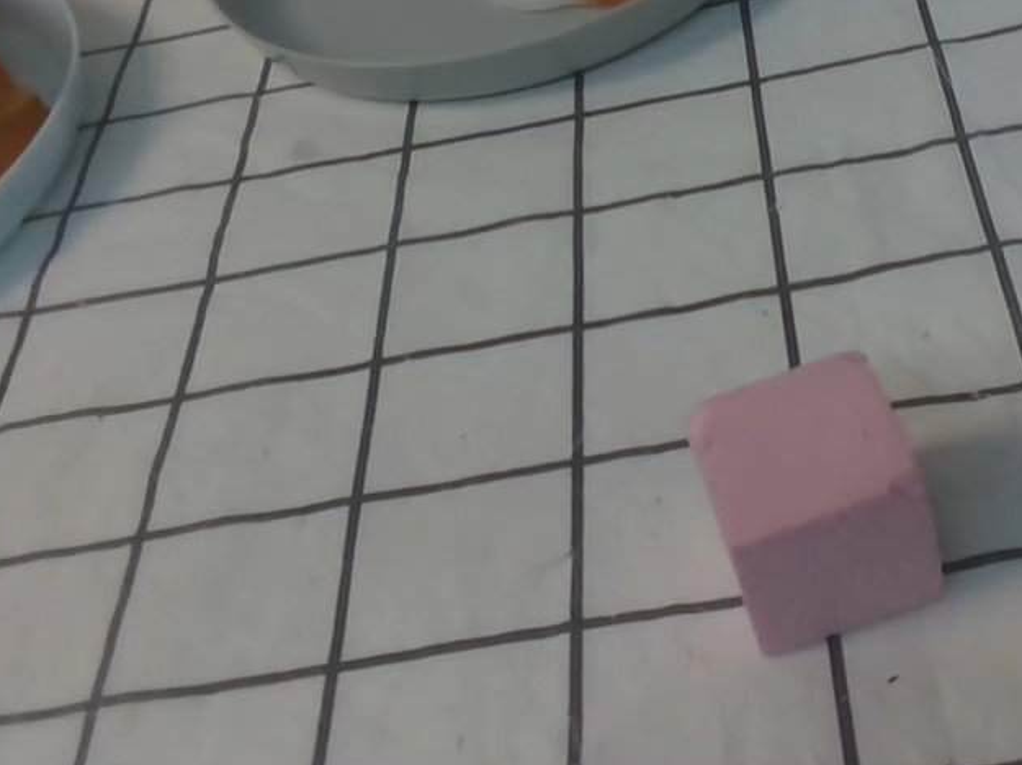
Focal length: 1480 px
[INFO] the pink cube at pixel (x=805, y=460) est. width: 3.4 cm
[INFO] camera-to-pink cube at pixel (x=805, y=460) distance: 25.3 cm
